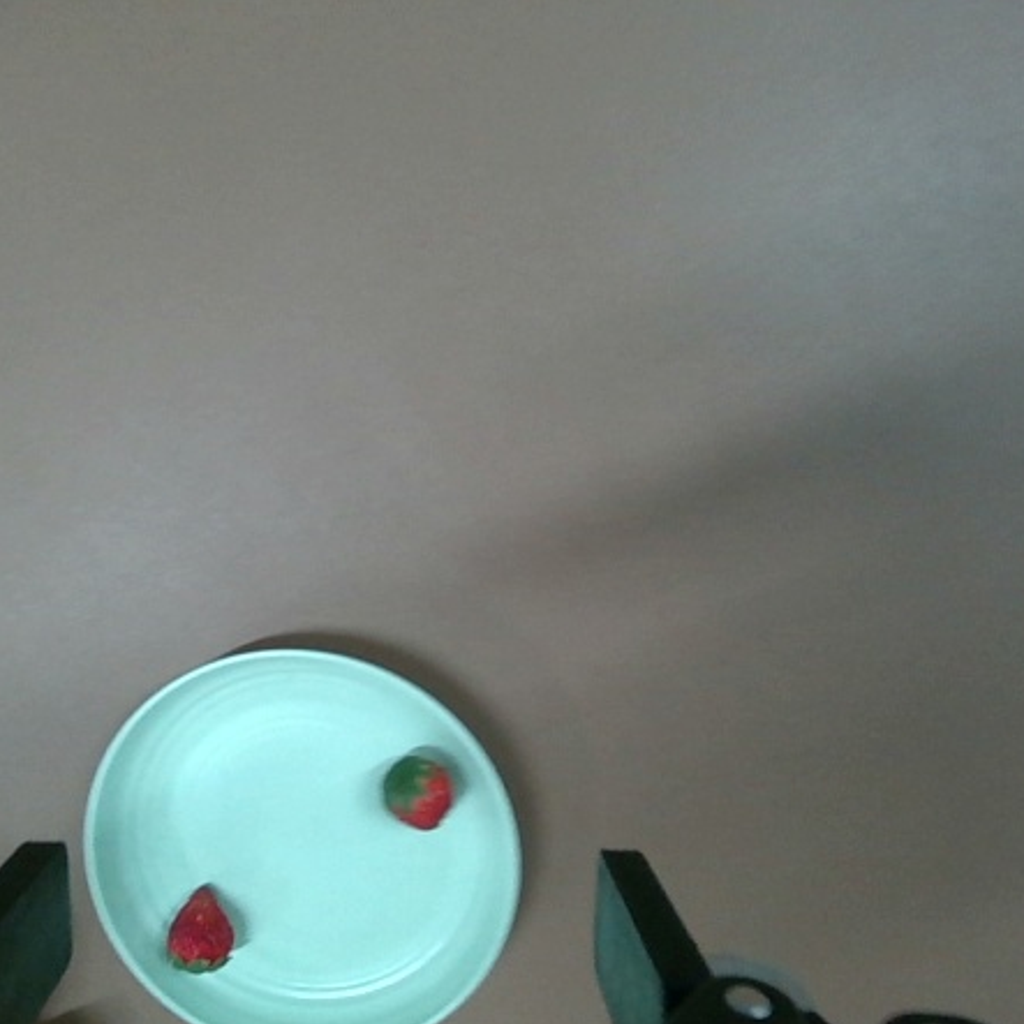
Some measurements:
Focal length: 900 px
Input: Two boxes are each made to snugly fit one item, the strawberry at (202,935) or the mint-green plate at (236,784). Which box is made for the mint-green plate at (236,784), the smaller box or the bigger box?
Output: The bigger box
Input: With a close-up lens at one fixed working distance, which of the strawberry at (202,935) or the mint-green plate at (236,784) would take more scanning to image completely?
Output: The mint-green plate
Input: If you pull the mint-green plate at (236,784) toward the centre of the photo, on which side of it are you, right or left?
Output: Right
